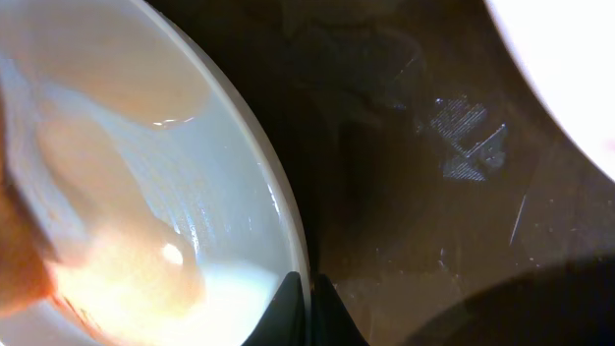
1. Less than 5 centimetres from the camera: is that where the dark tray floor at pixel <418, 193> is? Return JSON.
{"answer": false}
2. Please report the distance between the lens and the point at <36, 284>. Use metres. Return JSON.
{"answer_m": 0.15}
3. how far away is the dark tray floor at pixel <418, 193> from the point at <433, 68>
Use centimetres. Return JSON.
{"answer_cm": 3}
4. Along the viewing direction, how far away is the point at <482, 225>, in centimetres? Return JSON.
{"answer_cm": 8}
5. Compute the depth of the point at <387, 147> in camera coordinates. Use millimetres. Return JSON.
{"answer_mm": 85}
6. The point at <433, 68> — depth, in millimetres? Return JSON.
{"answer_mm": 75}
